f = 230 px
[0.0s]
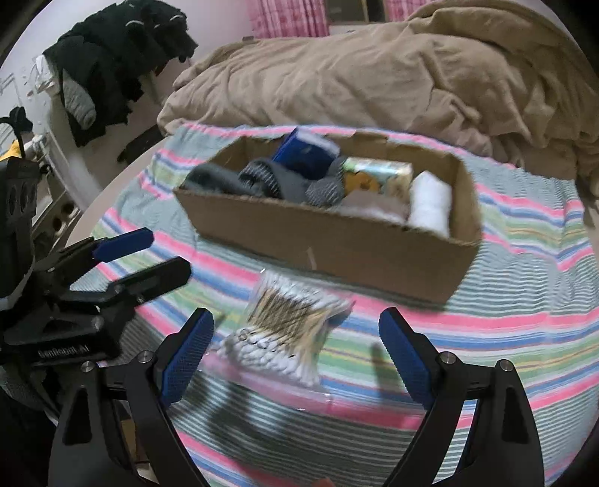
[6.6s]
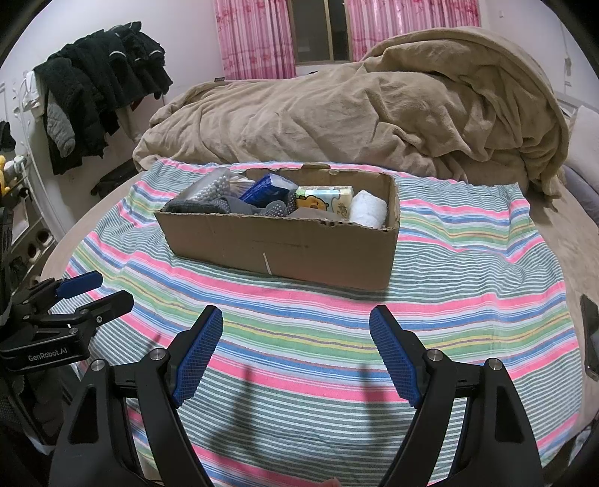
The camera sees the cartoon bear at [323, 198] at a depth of 0.252m.
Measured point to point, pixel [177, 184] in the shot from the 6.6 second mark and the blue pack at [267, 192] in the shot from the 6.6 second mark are 0.286m apart.
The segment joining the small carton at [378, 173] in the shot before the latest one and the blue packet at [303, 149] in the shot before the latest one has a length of 0.072m.
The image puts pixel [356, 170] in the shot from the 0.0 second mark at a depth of 0.200m.
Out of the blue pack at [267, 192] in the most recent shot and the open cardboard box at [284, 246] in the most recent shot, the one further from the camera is the blue pack.
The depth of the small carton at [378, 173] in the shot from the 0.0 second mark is 0.192m.
